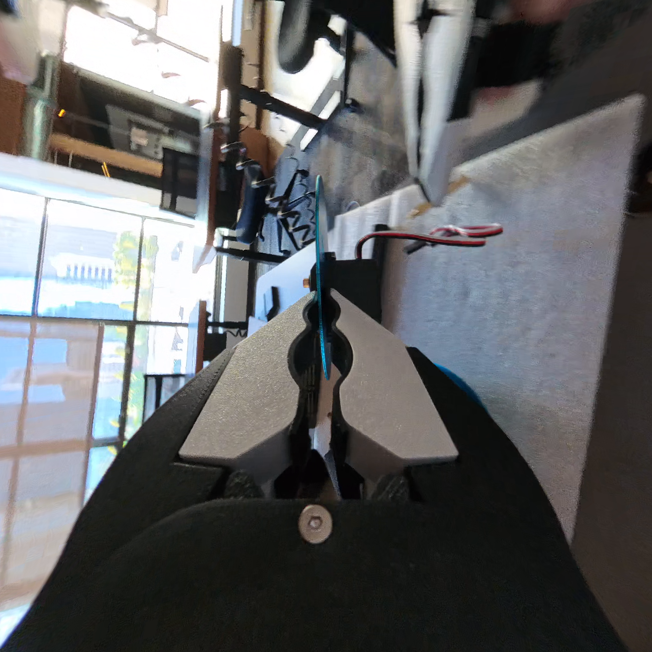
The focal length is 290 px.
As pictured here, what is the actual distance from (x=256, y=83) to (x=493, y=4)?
4633 millimetres

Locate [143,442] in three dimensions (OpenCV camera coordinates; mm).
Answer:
(-42, 27, 68)

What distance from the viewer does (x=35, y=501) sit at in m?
2.67

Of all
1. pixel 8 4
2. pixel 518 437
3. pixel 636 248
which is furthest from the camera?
pixel 8 4

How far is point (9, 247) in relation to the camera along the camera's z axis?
2.65 meters

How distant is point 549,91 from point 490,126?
0.128 feet

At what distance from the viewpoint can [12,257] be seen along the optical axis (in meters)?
2.66

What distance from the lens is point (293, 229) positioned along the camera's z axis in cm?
174.7

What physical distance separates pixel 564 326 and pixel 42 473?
396.6 centimetres

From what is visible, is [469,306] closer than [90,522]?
No

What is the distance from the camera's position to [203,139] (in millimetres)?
1654

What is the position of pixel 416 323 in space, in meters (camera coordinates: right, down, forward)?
(0.077, -0.003, 0.250)

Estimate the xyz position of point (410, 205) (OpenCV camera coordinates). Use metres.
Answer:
(0.076, -0.109, 0.261)

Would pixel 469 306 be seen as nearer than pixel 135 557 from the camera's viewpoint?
No

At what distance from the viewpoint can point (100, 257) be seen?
2994mm

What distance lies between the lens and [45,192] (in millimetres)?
2707

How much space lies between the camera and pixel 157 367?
321.0cm

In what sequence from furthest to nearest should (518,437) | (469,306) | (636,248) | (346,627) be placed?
(469,306) > (518,437) > (636,248) > (346,627)

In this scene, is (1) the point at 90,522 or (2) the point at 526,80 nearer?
(1) the point at 90,522

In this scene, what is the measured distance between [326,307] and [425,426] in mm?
67

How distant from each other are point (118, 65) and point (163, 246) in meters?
1.96

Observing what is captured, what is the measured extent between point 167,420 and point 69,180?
3.55 meters

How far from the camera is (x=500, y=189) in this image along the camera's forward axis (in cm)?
18.9
